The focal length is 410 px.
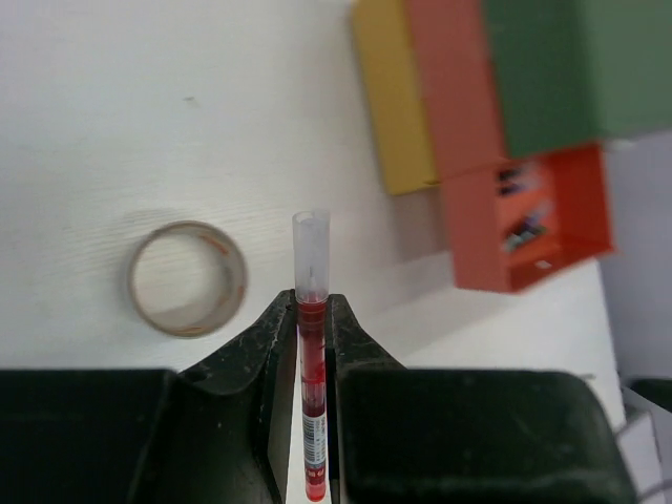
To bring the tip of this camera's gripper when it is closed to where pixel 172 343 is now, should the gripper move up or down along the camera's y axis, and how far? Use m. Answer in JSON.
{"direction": "down", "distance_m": 0.053}

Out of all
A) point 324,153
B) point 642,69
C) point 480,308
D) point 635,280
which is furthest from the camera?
point 635,280

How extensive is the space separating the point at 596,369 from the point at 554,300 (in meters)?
0.155

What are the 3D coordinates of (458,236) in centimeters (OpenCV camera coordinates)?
(11.6, -1.7, 36.8)

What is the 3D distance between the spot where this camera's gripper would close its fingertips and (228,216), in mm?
225

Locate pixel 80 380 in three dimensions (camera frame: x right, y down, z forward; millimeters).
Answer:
(-20, 10, 33)

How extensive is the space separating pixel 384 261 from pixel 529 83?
8.40 inches

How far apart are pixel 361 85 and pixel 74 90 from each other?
0.267 m

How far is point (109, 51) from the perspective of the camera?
0.313m

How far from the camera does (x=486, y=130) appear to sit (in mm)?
322

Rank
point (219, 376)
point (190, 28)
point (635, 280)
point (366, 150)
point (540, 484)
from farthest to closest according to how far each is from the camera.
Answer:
point (635, 280) → point (366, 150) → point (190, 28) → point (219, 376) → point (540, 484)

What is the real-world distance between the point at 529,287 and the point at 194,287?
275 millimetres

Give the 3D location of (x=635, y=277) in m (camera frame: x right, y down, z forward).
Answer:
(0.505, 0.036, 0.669)

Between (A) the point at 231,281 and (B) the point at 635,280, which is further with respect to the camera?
(B) the point at 635,280

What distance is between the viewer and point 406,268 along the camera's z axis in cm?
45.2

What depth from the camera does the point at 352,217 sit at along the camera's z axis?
41.9cm

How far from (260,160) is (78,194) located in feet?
0.486

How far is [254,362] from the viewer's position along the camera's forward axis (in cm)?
8.3

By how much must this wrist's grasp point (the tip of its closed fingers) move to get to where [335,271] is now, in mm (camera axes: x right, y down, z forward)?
(13, -2, 255)

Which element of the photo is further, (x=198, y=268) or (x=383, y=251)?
(x=383, y=251)

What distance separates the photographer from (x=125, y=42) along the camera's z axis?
0.319 metres

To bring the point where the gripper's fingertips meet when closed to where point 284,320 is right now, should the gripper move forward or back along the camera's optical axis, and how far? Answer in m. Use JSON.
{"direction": "back", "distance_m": 0.038}

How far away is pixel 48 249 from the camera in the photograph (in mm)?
286

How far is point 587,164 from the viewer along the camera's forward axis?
430 millimetres

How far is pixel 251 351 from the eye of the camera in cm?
9.0

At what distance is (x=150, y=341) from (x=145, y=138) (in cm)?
15.9
